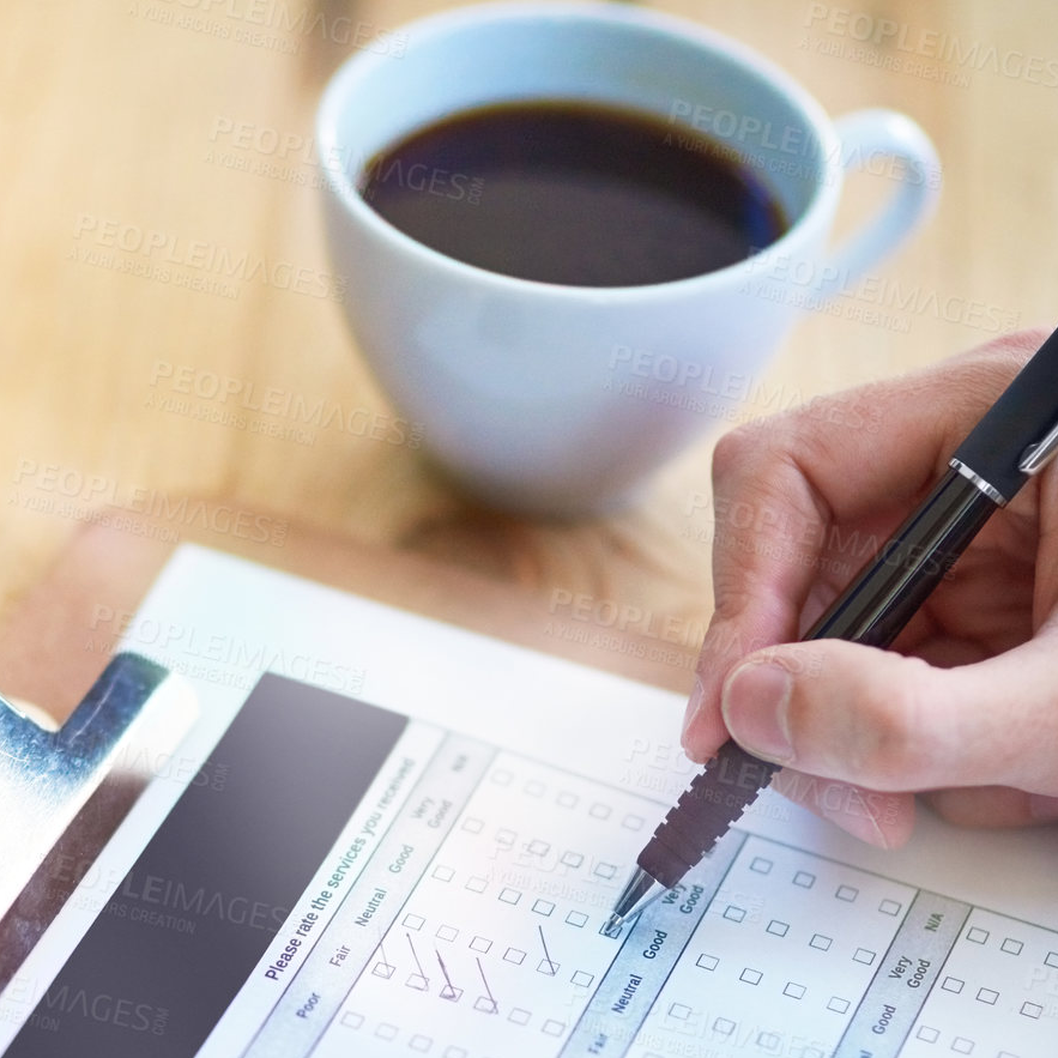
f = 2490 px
Q1. Confirm or deny: the white coffee cup @ 590,344 is wider than 7.3 centimetres. Yes or no?
A1. Yes

Q2. Can you measure the black pen @ 943,525 to the white coffee cup @ 590,344, in centimeters? Number only.
A2. 6

